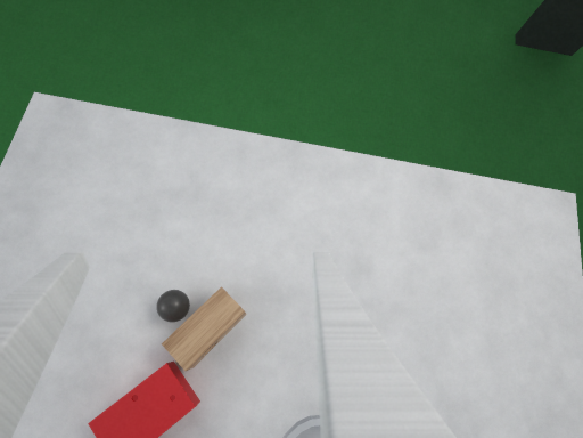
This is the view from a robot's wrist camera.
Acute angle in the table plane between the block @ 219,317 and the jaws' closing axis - 46 degrees
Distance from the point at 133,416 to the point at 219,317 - 13.4 centimeters
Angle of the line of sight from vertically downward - 18 degrees
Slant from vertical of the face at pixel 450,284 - 90 degrees
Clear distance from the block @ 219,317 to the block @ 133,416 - 1.1 centimeters
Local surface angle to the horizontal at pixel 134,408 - 0 degrees
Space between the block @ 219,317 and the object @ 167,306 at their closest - 1.0 centimeters
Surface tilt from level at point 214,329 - 1 degree
